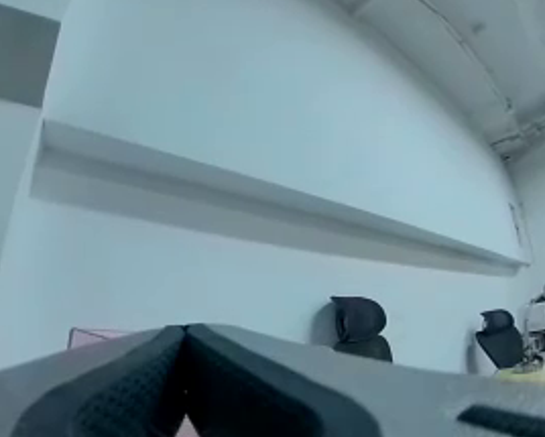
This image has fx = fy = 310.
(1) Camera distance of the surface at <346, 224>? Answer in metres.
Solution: 1.46
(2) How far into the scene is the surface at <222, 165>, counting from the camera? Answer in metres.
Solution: 0.87
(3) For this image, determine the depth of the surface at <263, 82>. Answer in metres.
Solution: 1.12
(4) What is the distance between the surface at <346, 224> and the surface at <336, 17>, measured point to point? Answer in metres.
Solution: 1.42
